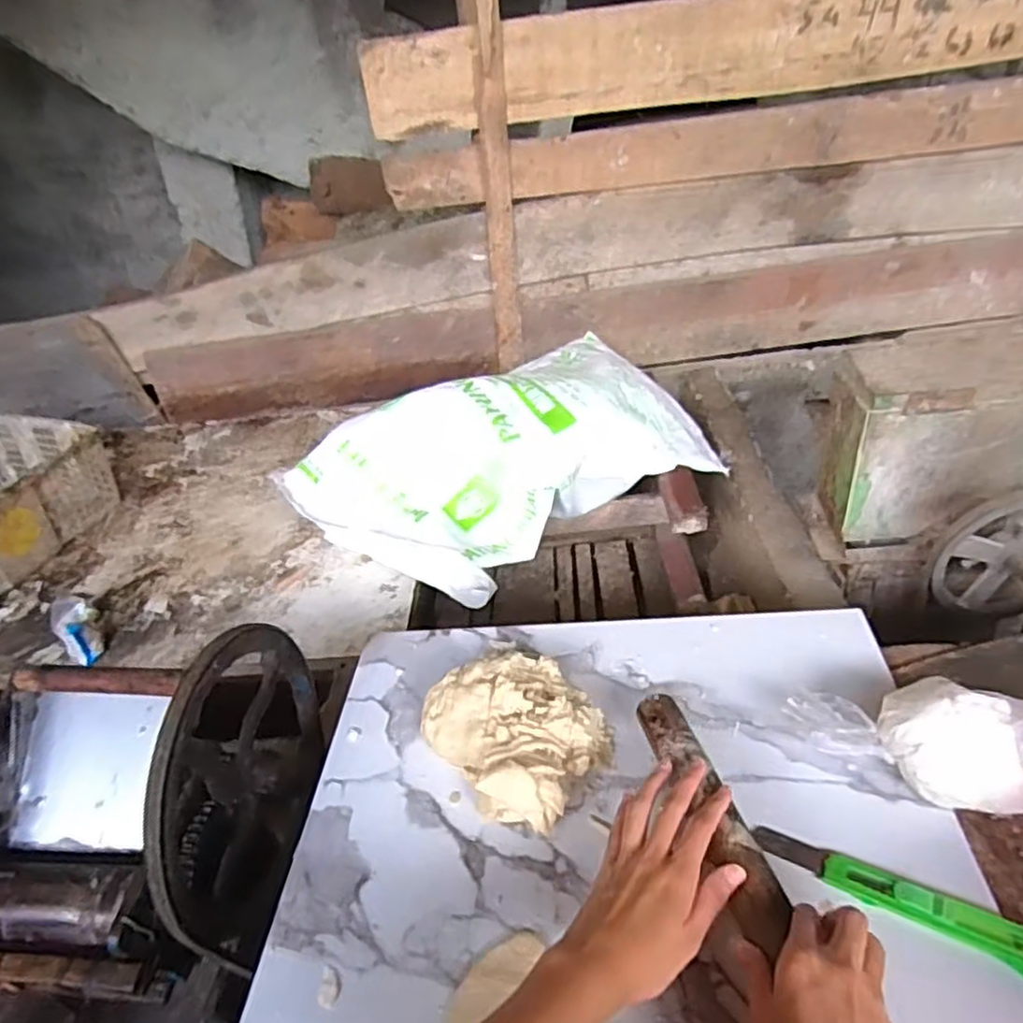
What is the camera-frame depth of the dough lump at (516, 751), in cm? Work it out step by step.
Edges: (451, 669), (578, 801)
Actual size across the view: about 15.4 cm
Size in pixels = sqrt((578 - 451)^2 + (801 - 669)^2) = 183 px
Focal length: about 700 px
Distance = focal length * actual size / size in pixels = 700 * 15.4 / 183 = 58.9 cm
